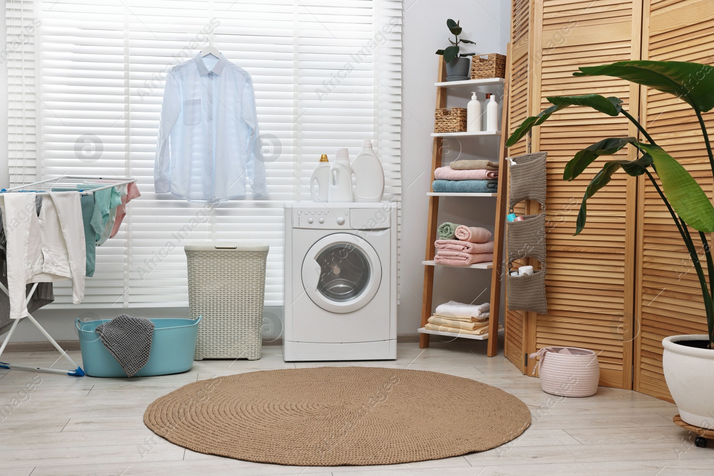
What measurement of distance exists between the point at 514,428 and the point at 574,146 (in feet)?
4.29

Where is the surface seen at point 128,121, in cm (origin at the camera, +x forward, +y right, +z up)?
(324, -129, 66)

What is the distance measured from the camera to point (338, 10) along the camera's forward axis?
3.40 meters

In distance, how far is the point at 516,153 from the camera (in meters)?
2.93

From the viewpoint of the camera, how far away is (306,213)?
294 centimetres

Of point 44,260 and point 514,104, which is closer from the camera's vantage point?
point 44,260

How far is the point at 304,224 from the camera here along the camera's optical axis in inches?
116

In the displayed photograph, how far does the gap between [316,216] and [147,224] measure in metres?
1.04

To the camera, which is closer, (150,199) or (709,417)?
(709,417)

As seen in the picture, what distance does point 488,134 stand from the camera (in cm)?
324

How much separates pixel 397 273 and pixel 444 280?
0.43m

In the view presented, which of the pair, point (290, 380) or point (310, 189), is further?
point (310, 189)

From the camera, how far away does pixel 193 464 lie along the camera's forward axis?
1722 mm

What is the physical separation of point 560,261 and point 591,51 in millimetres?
945

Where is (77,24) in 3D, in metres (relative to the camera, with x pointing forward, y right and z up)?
(3.18, -1.54, 1.18)

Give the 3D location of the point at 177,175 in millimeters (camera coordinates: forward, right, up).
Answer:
(3148, -982, 340)

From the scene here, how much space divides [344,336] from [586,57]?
1757 mm

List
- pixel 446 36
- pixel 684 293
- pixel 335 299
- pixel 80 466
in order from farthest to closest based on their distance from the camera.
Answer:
pixel 446 36 > pixel 335 299 > pixel 684 293 > pixel 80 466

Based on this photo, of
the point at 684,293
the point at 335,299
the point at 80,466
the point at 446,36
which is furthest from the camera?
the point at 446,36

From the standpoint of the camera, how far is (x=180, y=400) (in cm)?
230

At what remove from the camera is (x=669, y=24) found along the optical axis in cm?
232

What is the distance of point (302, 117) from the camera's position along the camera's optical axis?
3.40 m

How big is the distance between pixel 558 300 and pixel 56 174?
2.74 metres
